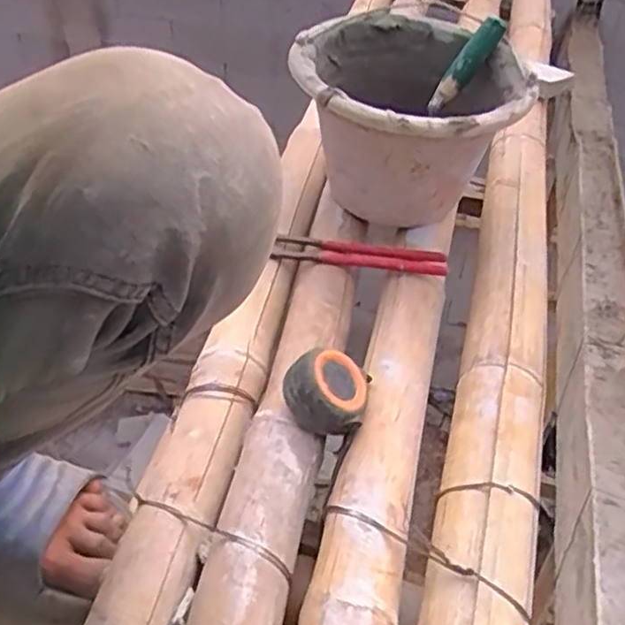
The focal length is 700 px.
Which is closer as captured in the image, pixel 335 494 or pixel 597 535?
pixel 335 494

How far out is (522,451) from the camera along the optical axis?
561mm

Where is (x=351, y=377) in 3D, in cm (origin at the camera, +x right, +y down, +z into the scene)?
(3.3, 5.5, 59.0)

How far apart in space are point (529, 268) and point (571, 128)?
175.4 cm

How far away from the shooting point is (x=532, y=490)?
0.553 m

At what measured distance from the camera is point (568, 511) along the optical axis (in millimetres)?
1399

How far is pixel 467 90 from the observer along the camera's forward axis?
0.822 m

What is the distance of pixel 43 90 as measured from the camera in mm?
276

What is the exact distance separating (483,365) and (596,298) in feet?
3.864

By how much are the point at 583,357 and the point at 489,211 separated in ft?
2.619

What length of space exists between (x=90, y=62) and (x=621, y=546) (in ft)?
3.984

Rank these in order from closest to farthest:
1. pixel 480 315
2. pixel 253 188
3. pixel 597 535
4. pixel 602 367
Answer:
pixel 253 188
pixel 480 315
pixel 597 535
pixel 602 367

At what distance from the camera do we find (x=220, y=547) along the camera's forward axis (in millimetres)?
509

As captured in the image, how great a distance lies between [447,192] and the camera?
2.423ft

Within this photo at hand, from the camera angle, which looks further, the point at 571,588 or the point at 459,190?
the point at 571,588

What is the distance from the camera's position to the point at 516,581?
0.493 meters

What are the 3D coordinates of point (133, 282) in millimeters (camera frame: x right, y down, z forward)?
(-69, -12, 275)

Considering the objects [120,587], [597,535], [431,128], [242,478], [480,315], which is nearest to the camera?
[120,587]

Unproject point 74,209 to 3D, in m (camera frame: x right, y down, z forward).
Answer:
(-0.088, -0.038, 0.265)

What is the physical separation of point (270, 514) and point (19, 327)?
0.289m

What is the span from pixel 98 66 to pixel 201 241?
7.8cm

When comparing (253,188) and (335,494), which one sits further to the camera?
(335,494)

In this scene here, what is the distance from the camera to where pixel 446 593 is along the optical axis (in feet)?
1.612
